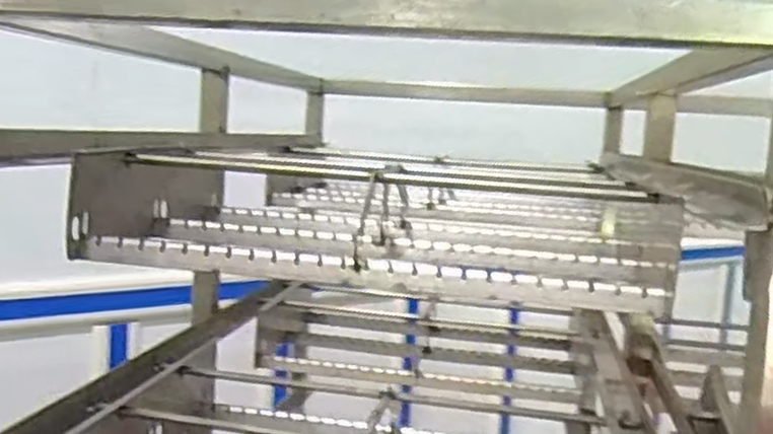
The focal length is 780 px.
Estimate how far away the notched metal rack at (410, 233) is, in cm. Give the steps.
Endpoints: (69, 194), (678, 248)
Physical size ≈ 37.4 cm
Size in pixels = √((678 − 69)² + (248 − 194)²) = 611 px
Distance from the camera = focal length × physical size / size in pixels = 780 × 37.4 / 611 = 47.7 cm
